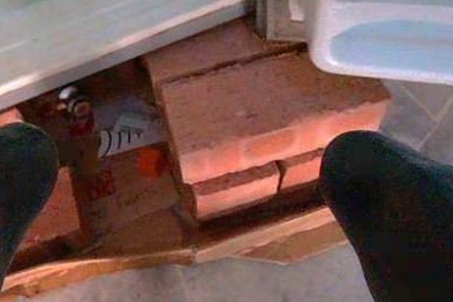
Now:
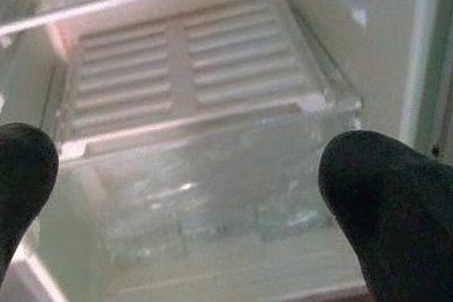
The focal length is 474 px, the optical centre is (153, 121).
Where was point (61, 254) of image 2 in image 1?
out of view
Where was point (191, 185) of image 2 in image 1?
out of view
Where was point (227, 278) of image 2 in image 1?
[50, 39]
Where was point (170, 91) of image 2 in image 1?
out of view
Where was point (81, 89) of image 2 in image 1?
out of view
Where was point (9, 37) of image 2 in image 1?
out of view
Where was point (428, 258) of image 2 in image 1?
on the gripper
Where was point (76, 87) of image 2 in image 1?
out of view
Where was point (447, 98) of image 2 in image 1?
out of view
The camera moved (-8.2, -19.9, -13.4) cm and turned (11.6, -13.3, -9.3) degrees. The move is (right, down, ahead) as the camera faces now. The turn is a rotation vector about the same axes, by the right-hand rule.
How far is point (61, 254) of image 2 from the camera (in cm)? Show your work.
Match in image 1: out of view, so can't triangulate
Estimated depth ≈ 56.9 cm
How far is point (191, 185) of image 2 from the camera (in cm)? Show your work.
Match in image 1: out of view, so can't triangulate
Estimated depth ≈ 59.0 cm
